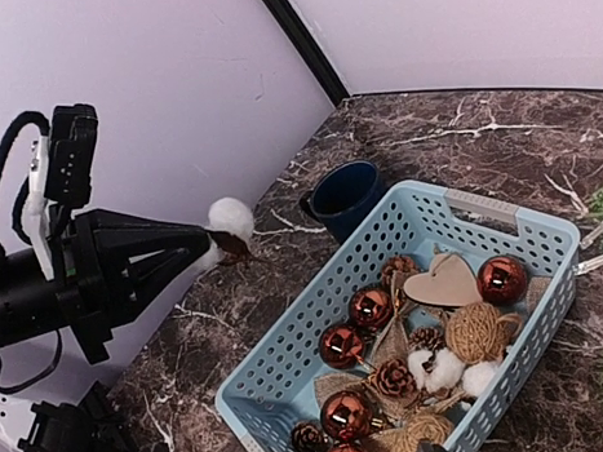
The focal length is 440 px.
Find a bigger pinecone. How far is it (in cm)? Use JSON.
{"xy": [393, 379], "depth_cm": 36.0}
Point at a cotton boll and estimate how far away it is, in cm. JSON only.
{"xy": [447, 372], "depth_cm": 33.1}
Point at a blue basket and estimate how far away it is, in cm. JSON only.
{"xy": [266, 395], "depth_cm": 42.5}
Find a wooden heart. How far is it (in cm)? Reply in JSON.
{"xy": [449, 283], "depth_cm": 41.2}
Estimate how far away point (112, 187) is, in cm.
65.2
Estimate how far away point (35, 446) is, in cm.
39.8
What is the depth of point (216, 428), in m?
0.481
